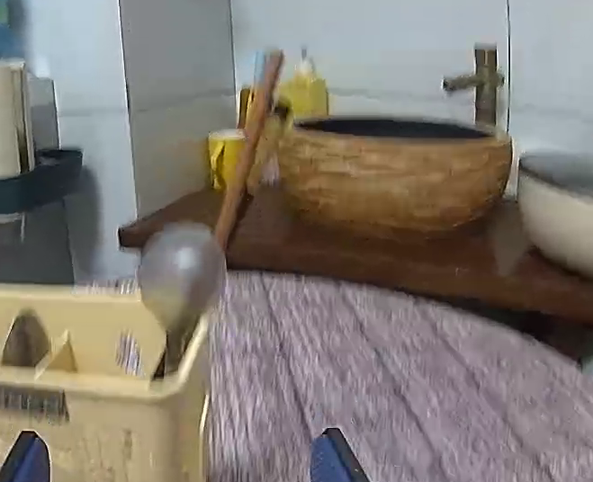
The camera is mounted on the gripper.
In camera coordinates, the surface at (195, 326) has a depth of 0.216m.
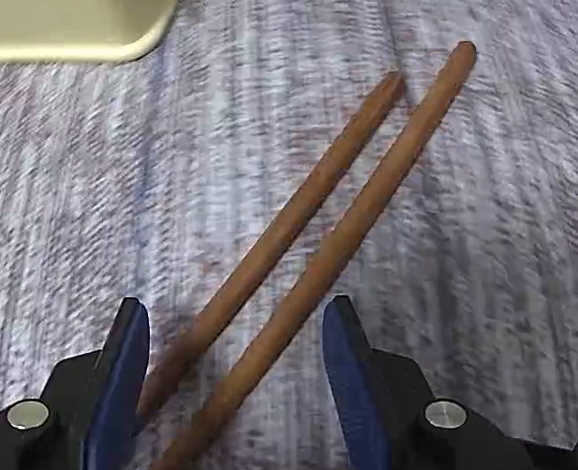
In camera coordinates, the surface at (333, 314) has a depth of 0.118m.
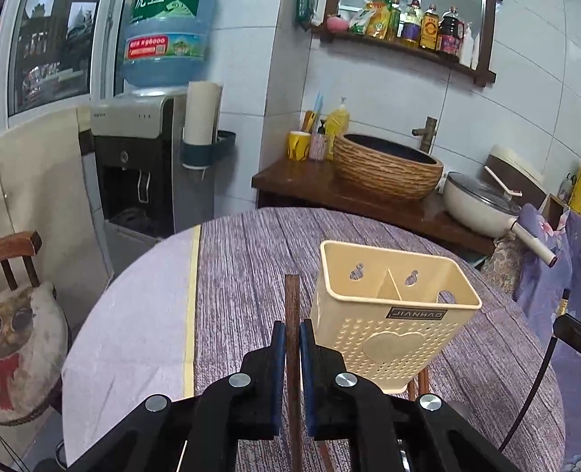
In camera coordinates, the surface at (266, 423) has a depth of 0.057m.
